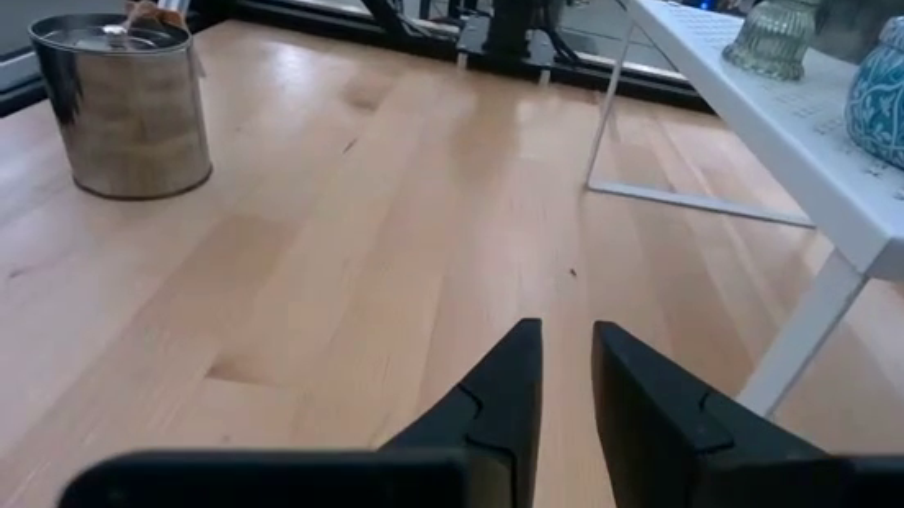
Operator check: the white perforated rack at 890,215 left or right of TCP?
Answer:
Right
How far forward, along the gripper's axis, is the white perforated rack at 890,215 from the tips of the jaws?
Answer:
31 millimetres
